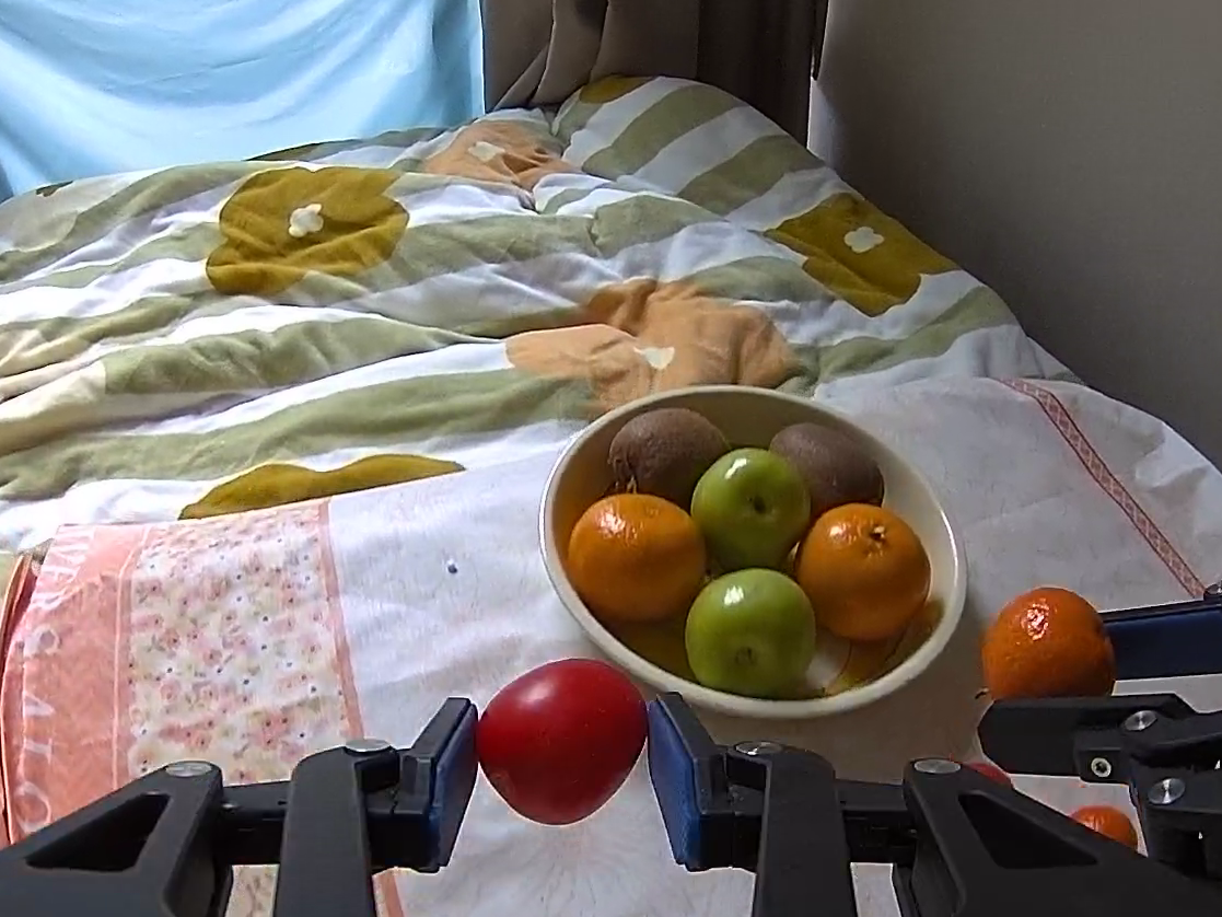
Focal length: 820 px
[request] Any idea how wide the red tomato-like fruit near column 556, row 742 is?
[reply] about 3.4 centimetres
[request] From this photo, how wide is the big orange near column 635, row 549?
[reply] about 5.9 centimetres
[request] From the camera's point of view, is the striped quilt near column 332, row 317 or the big orange near column 635, row 549 farther away?
[reply] the striped quilt
[request] What's the distance between the striped quilt near column 332, row 317 and the red tomato-like fruit near column 556, row 742?
[reply] about 77.1 centimetres
